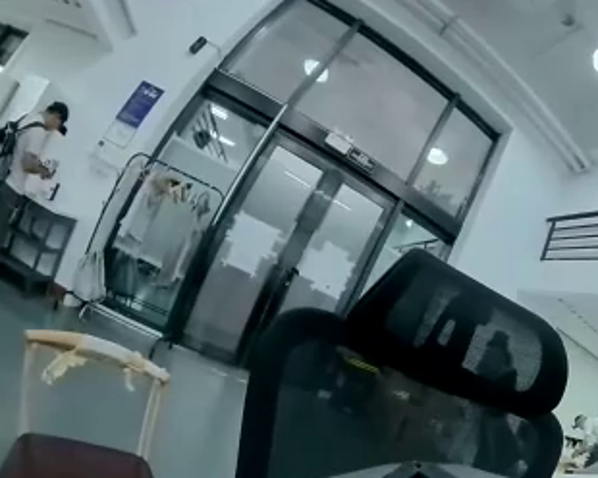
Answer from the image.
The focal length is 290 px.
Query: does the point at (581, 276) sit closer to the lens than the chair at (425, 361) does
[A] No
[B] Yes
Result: A
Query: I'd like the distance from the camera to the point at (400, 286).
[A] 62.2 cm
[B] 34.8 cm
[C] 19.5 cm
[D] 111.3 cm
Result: B
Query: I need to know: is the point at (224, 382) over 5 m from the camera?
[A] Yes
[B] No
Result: B
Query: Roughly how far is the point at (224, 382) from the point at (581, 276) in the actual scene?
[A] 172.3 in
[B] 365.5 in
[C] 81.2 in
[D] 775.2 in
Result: A
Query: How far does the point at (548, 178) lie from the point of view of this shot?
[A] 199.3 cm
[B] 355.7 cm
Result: B
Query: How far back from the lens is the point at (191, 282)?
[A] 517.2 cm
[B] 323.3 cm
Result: B
